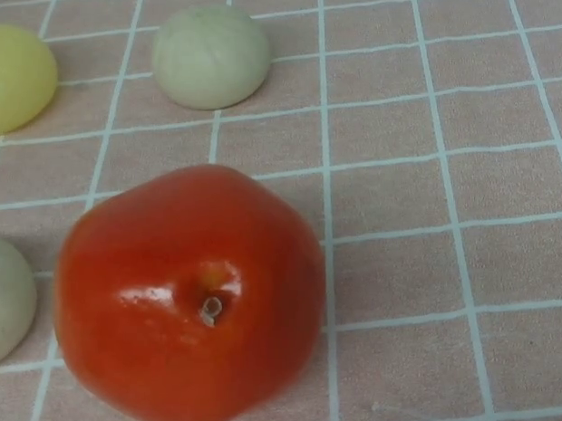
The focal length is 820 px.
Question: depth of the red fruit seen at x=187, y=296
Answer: 21 centimetres

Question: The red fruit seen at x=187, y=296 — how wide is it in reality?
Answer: 8 centimetres

